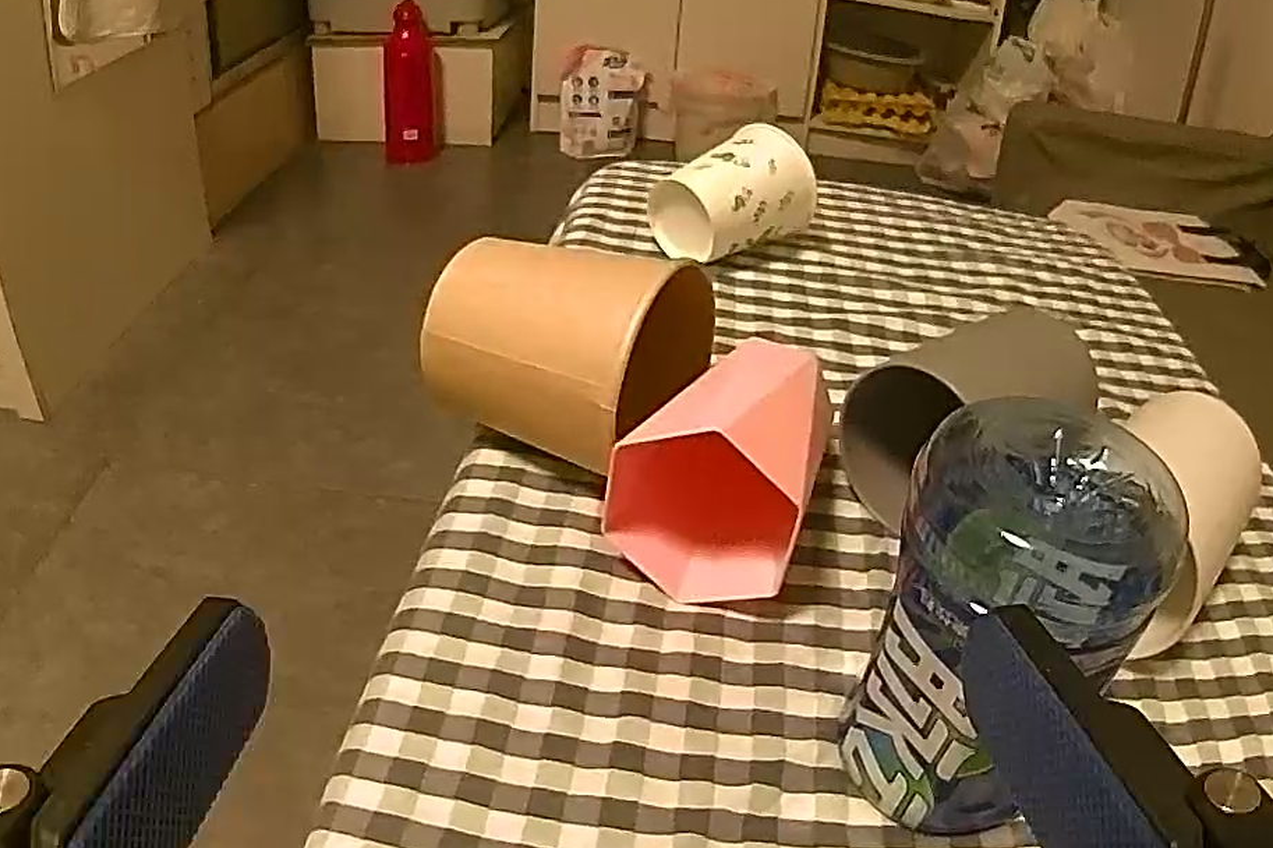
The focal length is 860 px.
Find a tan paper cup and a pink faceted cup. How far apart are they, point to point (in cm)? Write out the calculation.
Tan paper cup: pixel (555, 368), depth ≈ 28.8 cm
Pink faceted cup: pixel (715, 480), depth ≈ 29.8 cm
Offset across the image ≈ 6.8 cm
Depth offset = 29.8 - 28.8 = 1.0 cm
Total distance = √(offset across the image² + depth offset²) = √(6.8² + 1.0²) = 6.9 cm
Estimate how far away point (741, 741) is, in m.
0.232
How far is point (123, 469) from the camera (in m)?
1.015
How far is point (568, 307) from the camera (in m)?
0.292
